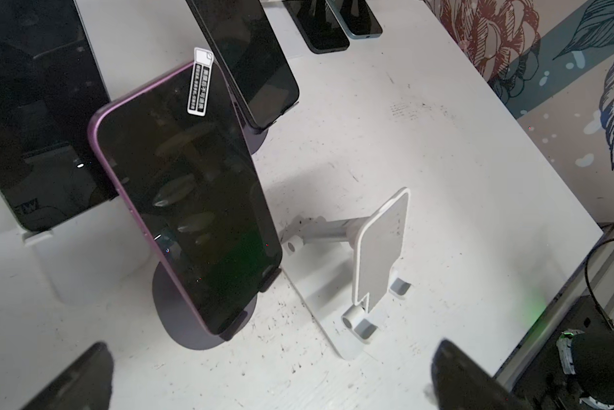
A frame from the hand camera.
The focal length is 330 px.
In the photo, does the purple-edged phone at pixel <189, 206> sit to the right or to the left of the fingertips?
A. right B. left
Answer:
B
quick check: the round dark stand at pixel <173, 322> to the left of gripper?
A. No B. Yes
Answer:
B
With respect to the round dark stand at pixel <173, 322>, where is the purple-edged phone at pixel <189, 206> in depth from the camera: closer or farther?
A. farther B. closer
Answer:
B
To get to the round dark stand at pixel <173, 322>, does the purple-edged phone at pixel <189, 206> need to travel up or down in the frame?
A. down B. up
Answer:
A
